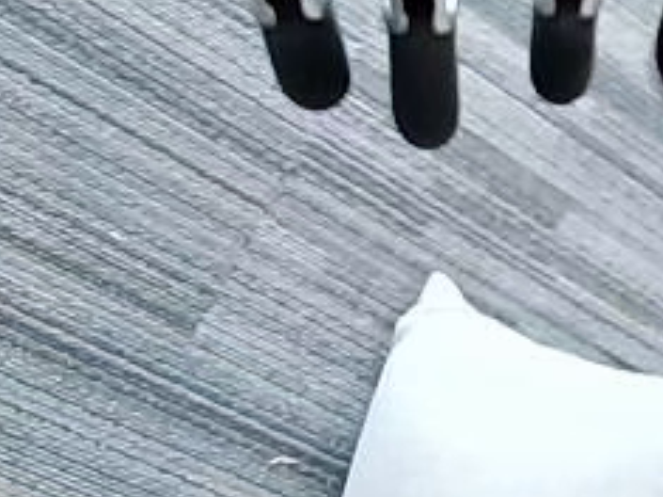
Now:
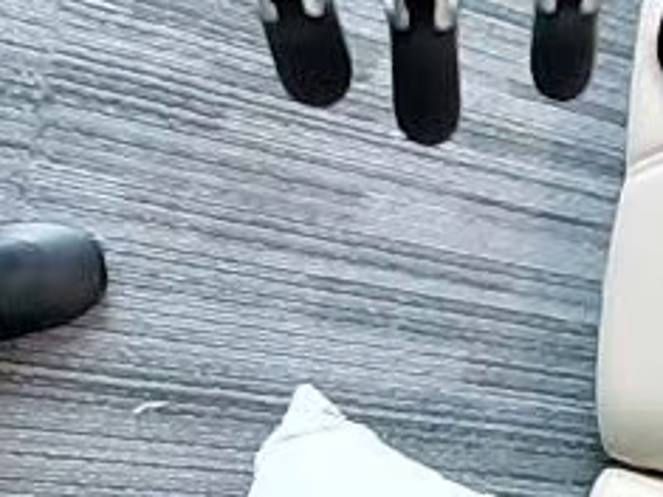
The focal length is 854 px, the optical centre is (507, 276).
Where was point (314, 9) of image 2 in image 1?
on the gripper
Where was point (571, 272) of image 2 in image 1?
out of view
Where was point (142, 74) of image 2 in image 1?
[370, 171]
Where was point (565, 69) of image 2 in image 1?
on the gripper
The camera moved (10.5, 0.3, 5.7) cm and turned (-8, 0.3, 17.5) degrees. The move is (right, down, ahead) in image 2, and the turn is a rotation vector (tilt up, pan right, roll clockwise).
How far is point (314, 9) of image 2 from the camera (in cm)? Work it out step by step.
Match in image 1: it moves with the camera, so can't triangulate
Estimated depth ≈ 16.0 cm
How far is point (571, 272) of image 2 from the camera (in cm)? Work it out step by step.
Match in image 1: out of view, so can't triangulate
Estimated depth ≈ 69.4 cm
